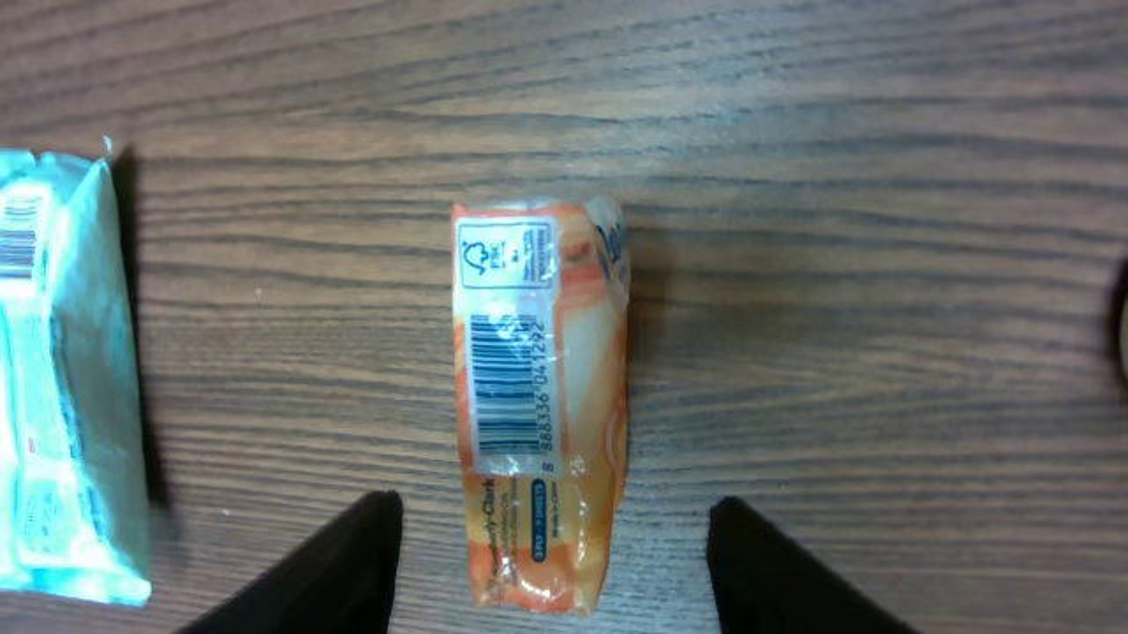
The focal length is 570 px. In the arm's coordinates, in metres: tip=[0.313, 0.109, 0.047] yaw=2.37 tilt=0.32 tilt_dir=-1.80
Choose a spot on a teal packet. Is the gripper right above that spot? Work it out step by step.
Teal packet: pixel (73, 464)
Going straight down, the gripper lands at: (562, 512)
Error right in the picture ≈ -0.141 m
Error up in the picture ≈ -0.017 m (measured parallel to the ground, though from here the point appears above the landing spot)
Picture right, in the arm's axes = (cos(yaw), sin(yaw)) = (cos(2.37), sin(2.37)) = (-0.717, 0.697)
Picture up, in the arm's axes = (-sin(yaw), cos(yaw)) = (-0.697, -0.717)
Move = error right × picture right + error up × picture up = -0.141 × (-0.717, 0.697) + (-0.017) × (-0.697, -0.717) = (0.113, -0.086) m
Target = tip + move = (0.313, 0.109) + (0.113, -0.086) = (0.426, 0.023) m
Length of the move = √(0.113² + (-0.086)²) = 0.142 m
Lined up (within 0.02 m)? 0.142 ≥ 0.02, so no
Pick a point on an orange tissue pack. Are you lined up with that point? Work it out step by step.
Orange tissue pack: pixel (541, 261)
Going straight down, the gripper lands at: (562, 512)
Error right in the picture ≈ -0.003 m
Error up in the picture ≈ 0.043 m
Picture right, in the arm's axes = (cos(yaw), sin(yaw)) = (cos(2.37), sin(2.37)) = (-0.717, 0.697)
Picture up, in the arm's axes = (-sin(yaw), cos(yaw)) = (-0.697, -0.717)
Move = error right × picture right + error up × picture up = -0.003 × (-0.717, 0.697) + 0.043 × (-0.697, -0.717) = (-0.028, -0.033) m
Target = tip + move = (0.313, 0.109) + (-0.028, -0.033) = (0.285, 0.076) m
Length of the move = √((-0.028)² + (-0.033)²) = 0.043 m
Lined up (within 0.02 m)? 0.043 ≥ 0.02, so no
